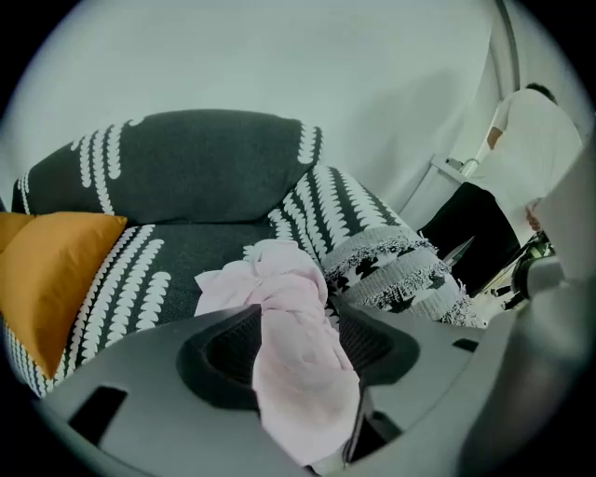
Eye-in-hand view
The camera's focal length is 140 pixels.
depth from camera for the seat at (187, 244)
11.6 in
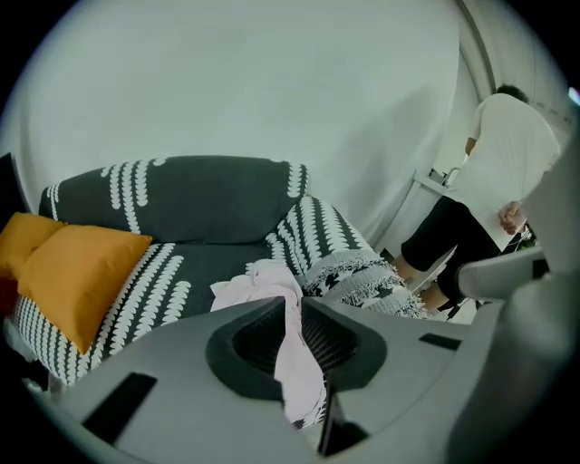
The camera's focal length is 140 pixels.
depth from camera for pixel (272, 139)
16.5 in
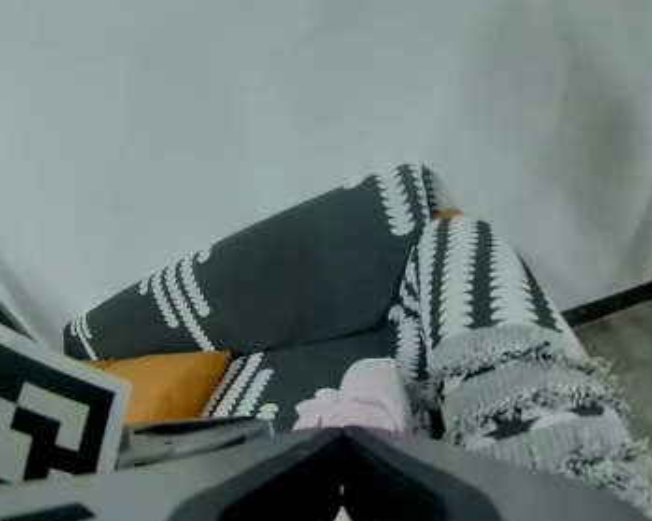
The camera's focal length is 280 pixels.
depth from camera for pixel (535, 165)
19.7 in
